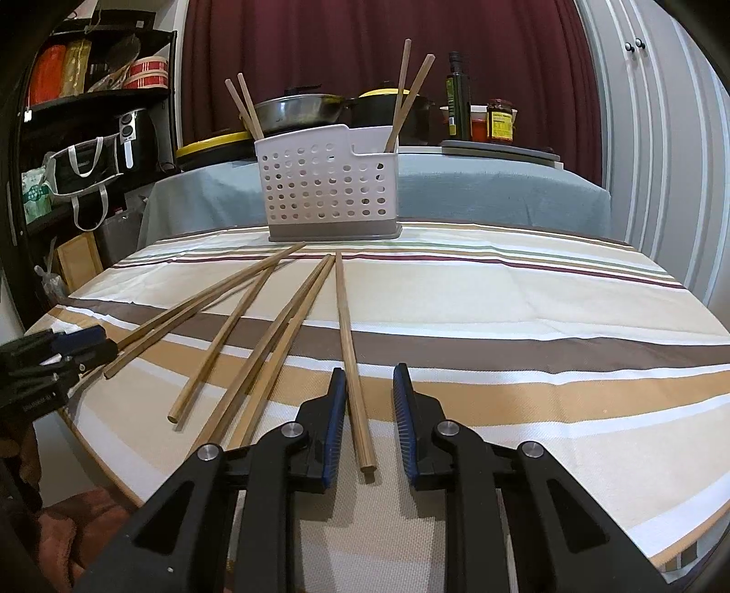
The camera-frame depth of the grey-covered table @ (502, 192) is 47cm.
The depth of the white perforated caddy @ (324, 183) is 31cm.
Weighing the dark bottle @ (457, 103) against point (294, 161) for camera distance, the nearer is point (294, 161).
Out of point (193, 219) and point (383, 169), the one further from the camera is point (193, 219).
